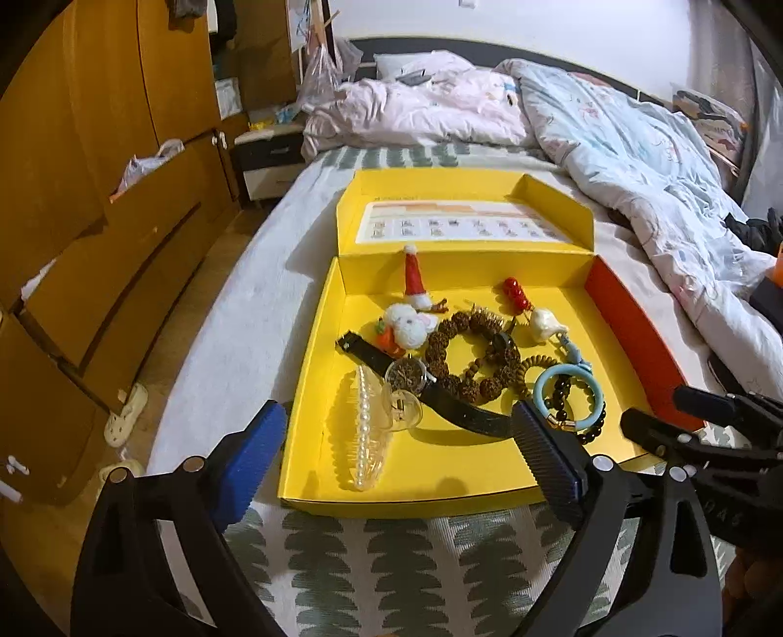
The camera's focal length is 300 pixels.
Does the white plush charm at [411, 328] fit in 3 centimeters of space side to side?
No.

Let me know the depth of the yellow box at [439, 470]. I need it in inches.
8.2 inches or so.

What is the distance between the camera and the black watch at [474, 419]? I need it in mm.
Close to 201 millimeters.

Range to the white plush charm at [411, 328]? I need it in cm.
26.5 centimeters, roughly.

